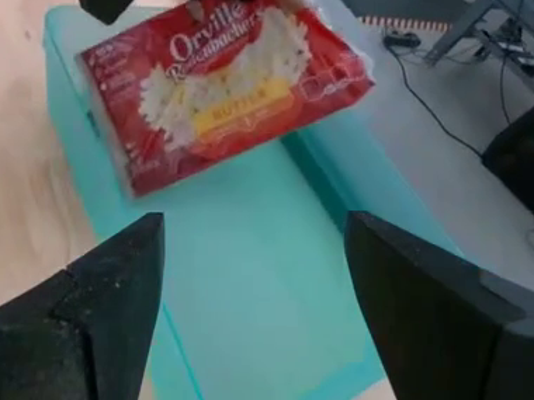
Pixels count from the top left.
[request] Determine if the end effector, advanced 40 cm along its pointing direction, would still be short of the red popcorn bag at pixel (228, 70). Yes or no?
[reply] No
